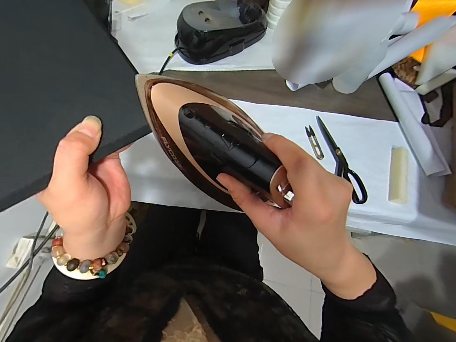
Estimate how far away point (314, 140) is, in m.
0.54
